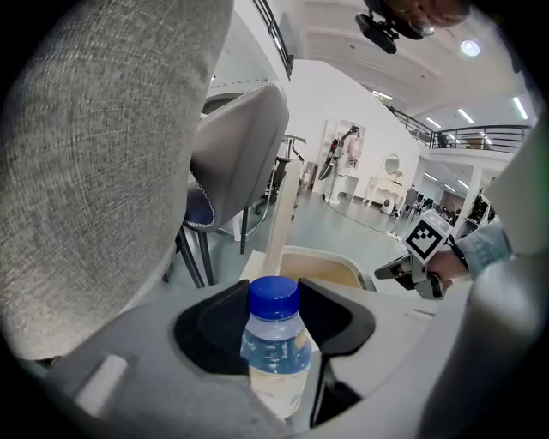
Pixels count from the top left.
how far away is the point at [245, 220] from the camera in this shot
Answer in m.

0.748 m

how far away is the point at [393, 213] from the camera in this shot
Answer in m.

2.542 m

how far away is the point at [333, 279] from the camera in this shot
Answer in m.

0.366 m

